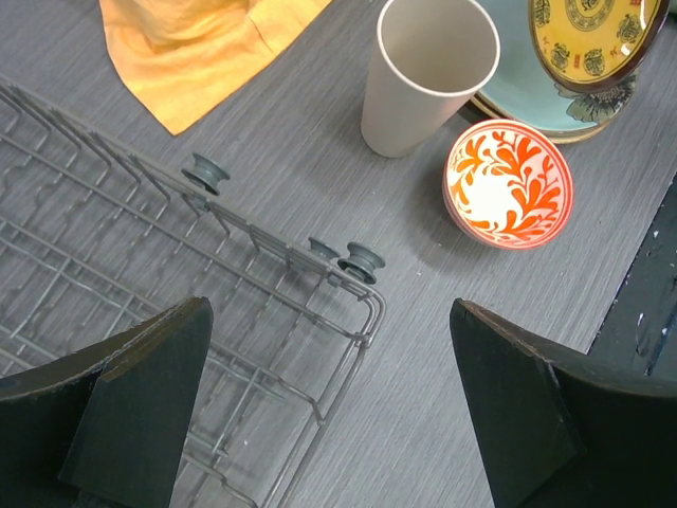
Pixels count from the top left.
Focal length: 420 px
Is the small white-and-red bowl at (x=509, y=184) most distant from the left or right edge of the photo?
Answer: left
Which side should I shove the yellow patterned plate at (x=590, y=42) from, right or left, so it slides out of the frame across the closer side edge?
Answer: left
